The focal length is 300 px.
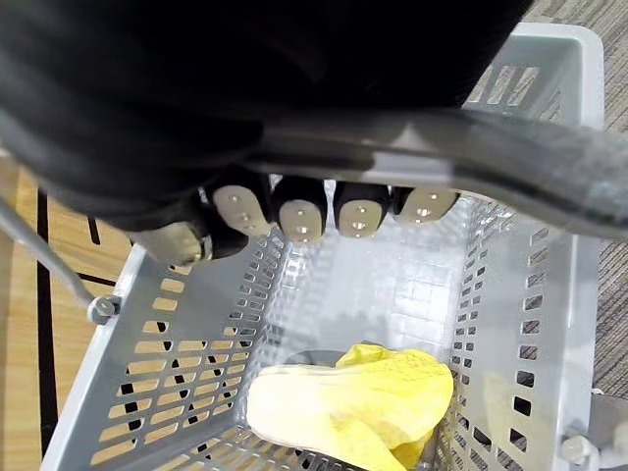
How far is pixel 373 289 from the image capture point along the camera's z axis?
0.345m

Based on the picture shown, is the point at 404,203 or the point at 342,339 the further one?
the point at 342,339

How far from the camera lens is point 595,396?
0.410 feet

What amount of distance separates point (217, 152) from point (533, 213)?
0.212 feet

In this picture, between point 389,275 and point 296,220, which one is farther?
point 389,275

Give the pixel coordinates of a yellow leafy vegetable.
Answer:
(353, 402)

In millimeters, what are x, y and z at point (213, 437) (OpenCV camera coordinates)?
(-88, 180, 280)

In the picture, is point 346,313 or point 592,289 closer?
point 592,289

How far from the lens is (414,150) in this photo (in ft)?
0.198

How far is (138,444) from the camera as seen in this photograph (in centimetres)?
22.4

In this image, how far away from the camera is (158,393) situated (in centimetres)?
23.7

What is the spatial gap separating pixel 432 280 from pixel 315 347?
6.14 inches

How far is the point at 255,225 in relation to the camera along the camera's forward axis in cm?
8.9

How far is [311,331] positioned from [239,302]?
0.096m

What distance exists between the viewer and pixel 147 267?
0.198m

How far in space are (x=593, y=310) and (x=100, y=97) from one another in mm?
167

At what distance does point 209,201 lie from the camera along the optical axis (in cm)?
8.0

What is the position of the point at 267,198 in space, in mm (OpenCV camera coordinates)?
(-11, -13, 81)
